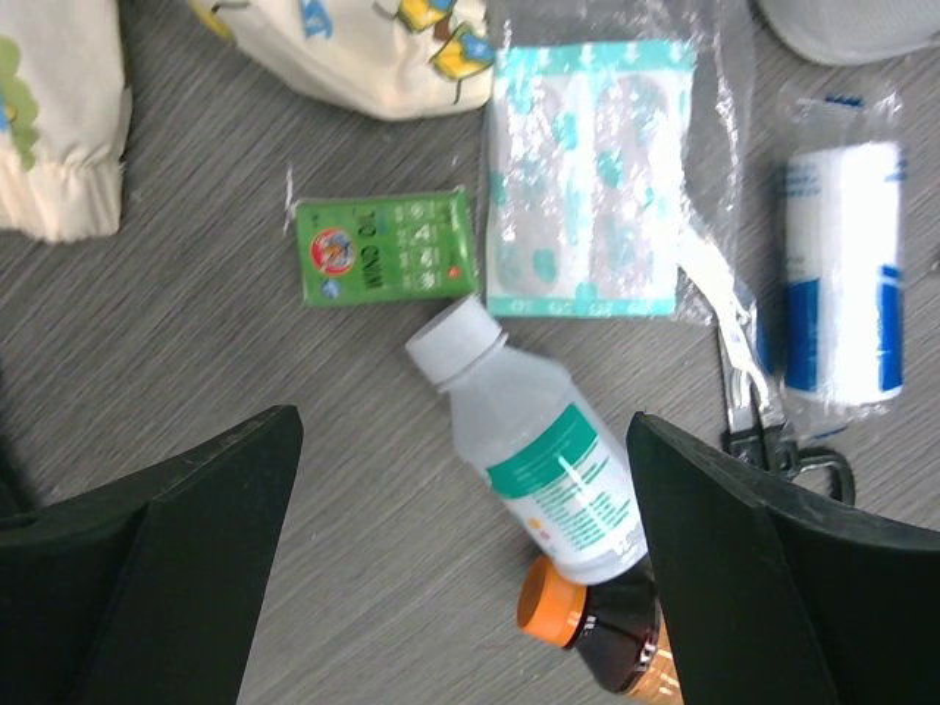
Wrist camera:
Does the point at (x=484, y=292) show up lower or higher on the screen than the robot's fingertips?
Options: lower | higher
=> higher
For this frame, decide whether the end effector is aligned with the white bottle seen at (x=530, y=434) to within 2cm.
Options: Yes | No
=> No
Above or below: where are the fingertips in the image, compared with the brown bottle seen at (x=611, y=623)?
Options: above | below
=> above
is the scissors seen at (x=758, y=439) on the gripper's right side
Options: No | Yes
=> Yes
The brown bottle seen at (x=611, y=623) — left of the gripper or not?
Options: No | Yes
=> No
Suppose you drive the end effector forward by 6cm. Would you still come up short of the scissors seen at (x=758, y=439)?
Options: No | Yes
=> No
